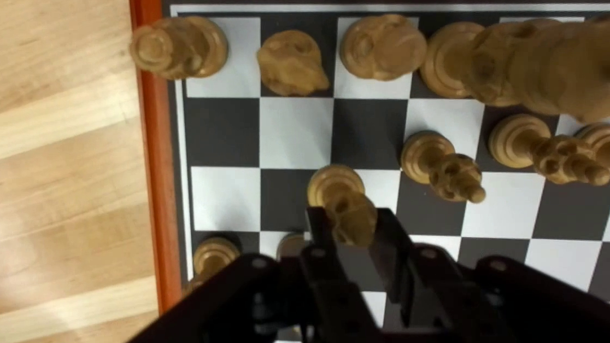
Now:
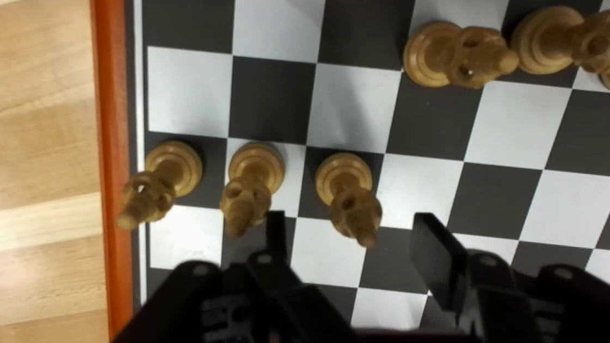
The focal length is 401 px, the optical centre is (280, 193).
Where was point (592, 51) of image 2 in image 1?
[548, 169]
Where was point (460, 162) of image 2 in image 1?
[458, 237]
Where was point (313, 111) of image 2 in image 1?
hidden
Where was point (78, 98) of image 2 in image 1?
[133, 203]
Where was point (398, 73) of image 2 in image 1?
[397, 171]
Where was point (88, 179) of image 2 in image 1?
[144, 266]
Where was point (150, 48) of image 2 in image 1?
[193, 167]
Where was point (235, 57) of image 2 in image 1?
[262, 170]
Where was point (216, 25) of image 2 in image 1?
[245, 145]
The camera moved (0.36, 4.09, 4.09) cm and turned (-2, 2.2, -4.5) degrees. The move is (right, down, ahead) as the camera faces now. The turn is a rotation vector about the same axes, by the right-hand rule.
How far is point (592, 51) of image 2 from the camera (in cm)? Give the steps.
In image 1: (548, 169)
Lens distortion: small
Corrected for the turn = (548, 169) rotated by (2, -2.2, 4.5) degrees = (528, 176)
Shift in y = 176 - 51 = 125 px
Pixels from centre = 176 - 193 = -17 px
Depth = (focal length * move down - pixels from centre * move ahead) / shift = (401 * 4.09 - (-17) * 4.09) / 125 = (1640.09 - (-69.53)) / 125 = 1709.62 / 125 = 13.7 cm
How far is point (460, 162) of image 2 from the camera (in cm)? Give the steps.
In image 1: (458, 237)
Lens distortion: small
Corrected for the turn = (458, 237) rotated by (2, -2.2, 4.5) degrees = (436, 235)
Shift in y = 235 - 162 = 73 px
Pixels from centre = 235 - 193 = 42 px
Depth = (focal length * move down - pixels from centre * move ahead) / shift = (401 * 4.09 - 42 * 4.09) / 73 = (1640.09 - 171.78) / 73 = 1468.31 / 73 = 20.1 cm
